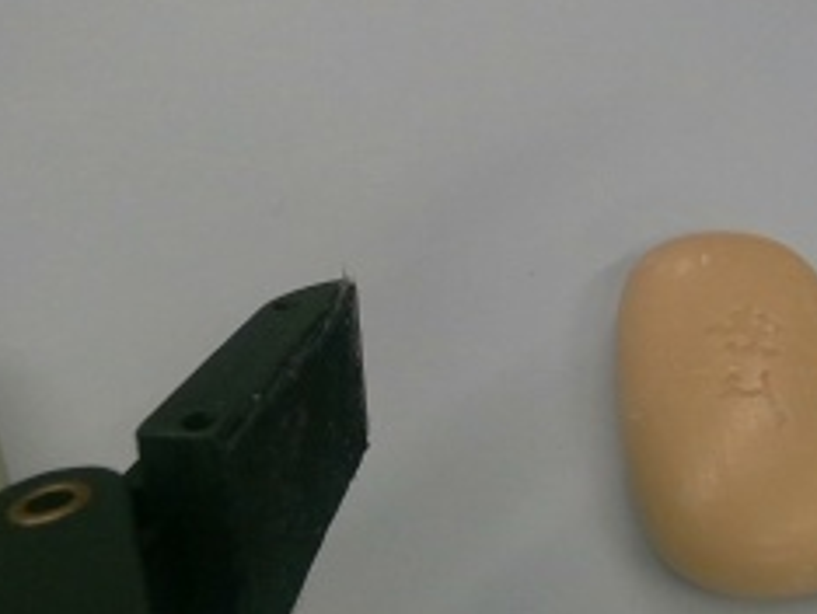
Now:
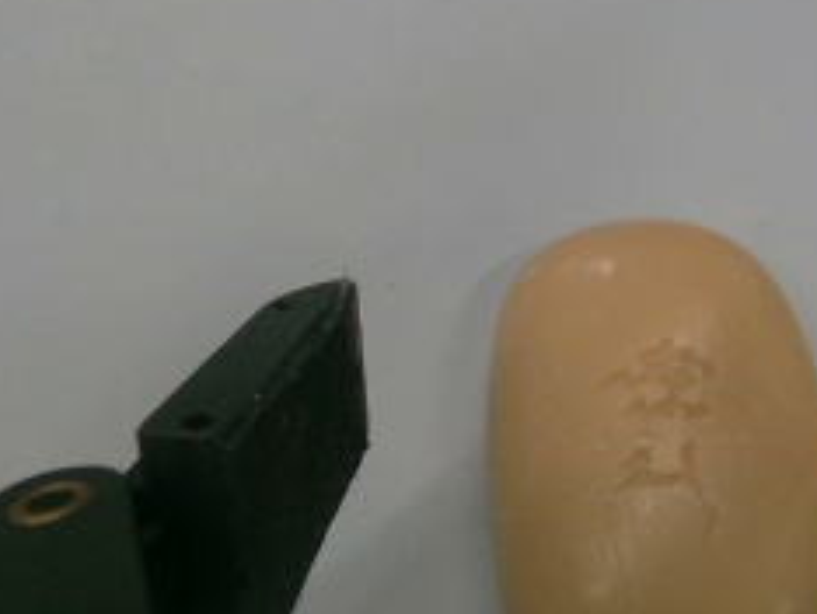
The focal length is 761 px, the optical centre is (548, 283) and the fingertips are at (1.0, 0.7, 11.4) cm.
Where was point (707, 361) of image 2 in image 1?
[776, 321]
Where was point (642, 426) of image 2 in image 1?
[732, 358]
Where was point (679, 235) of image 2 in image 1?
[753, 241]
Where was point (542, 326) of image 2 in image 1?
[658, 295]
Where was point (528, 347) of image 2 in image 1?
[647, 310]
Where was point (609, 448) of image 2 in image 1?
[710, 372]
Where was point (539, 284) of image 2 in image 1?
[654, 269]
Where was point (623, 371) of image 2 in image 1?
[718, 325]
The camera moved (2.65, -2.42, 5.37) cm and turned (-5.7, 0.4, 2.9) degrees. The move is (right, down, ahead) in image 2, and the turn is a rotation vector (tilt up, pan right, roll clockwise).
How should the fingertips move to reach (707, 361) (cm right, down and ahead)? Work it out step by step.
Same point in image 1: (776, 321)
Lens distortion: small
Corrected for the turn = (776, 321) rotated by (5.7, -0.4, -2.9) degrees = (770, 234)
Disparity in y = 234 - 361 = -127 px
Pixels from centre = 234 - 283 = -49 px
Depth = (focal length * move down - pixels from centre * move ahead) / disparity = (761 * (-2.42) - (-49) * 5.37) / (-127) = (-1841.62 - (-263.13)) / (-127) = -1578.49 / (-127) = 12.4 cm
Right of the camera = (x - centre x) * depth / focal length = (707 - 548) * 12.4 / 761 = 2.6 cm
Down from the camera = (y - centre y) * depth / focal length = (361 - 283) * 12.4 / 761 = 1.3 cm
From the fingertips = (right, down, depth) - fingertips = (2.6, 1.3, 12.4) - (1.0, 0.7, 11.4) = (1.6, 0.6, 1.0) cm
Would the fingertips close on that exact spot? maybe
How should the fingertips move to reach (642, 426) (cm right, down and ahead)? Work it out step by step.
Same point in image 1: (732, 358)
Lens distortion: small
Corrected for the turn = (732, 358) rotated by (5.7, -0.4, -2.9) degrees = (727, 273)
Disparity in y = 273 - 426 = -153 px
Pixels from centre = 273 - 283 = -10 px
Depth = (focal length * move down - pixels from centre * move ahead) / disparity = (761 * (-2.42) - (-10) * 5.37) / (-153) = (-1841.62 - (-53.7)) / (-153) = -1787.92 / (-153) = 11.7 cm
Right of the camera = (x - centre x) * depth / focal length = (642 - 548) * 11.7 / 761 = 1.4 cm
Down from the camera = (y - centre y) * depth / focal length = (426 - 283) * 11.7 / 761 = 2.2 cm
From the fingertips = (right, down, depth) - fingertips = (1.4, 2.2, 11.7) - (1.0, 0.7, 11.4) = (0.4, 1.5, 0.3) cm
Would the fingertips close on that exact spot? maybe
